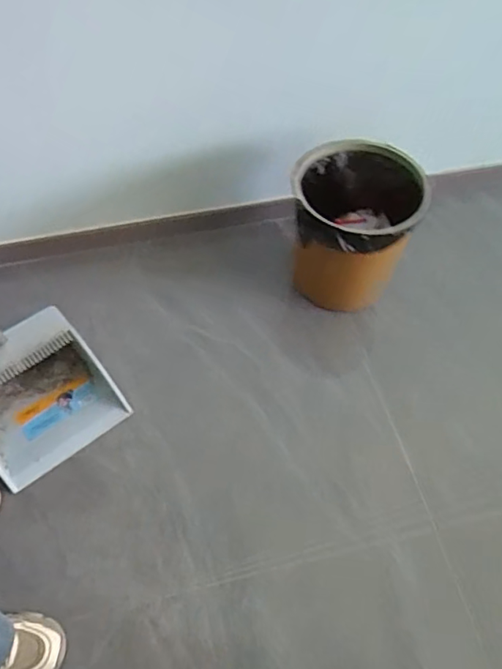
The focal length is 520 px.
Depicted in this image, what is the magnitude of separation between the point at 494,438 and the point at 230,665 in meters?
0.631

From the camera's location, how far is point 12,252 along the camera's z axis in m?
1.222

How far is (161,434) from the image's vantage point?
1.024 meters

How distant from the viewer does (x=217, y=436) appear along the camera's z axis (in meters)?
1.018

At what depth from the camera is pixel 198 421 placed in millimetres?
1032

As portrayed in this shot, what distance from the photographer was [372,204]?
1150 millimetres

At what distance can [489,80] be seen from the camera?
1.103 meters

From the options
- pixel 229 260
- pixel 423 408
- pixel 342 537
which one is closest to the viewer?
pixel 342 537

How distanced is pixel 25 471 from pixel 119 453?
0.173 m

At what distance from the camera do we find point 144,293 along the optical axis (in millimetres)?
1196

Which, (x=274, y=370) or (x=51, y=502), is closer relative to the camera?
(x=51, y=502)

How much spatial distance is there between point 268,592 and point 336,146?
2.774 ft

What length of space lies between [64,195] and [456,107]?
2.954ft

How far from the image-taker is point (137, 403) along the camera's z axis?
1.046m

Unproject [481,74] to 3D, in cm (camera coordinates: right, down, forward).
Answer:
(47.5, -53.7, 108.0)

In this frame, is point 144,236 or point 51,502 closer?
point 51,502

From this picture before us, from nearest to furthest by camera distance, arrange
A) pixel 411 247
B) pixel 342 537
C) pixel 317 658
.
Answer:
pixel 317 658, pixel 342 537, pixel 411 247

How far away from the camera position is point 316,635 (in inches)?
33.59

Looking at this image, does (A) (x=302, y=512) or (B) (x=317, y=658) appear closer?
(B) (x=317, y=658)

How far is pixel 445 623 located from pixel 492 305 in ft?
2.595

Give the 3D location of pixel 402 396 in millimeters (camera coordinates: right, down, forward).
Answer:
(305, 124, 1049)

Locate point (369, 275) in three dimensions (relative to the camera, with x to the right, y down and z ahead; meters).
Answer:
(0.272, -0.135, 1.197)

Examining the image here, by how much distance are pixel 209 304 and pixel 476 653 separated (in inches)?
32.67
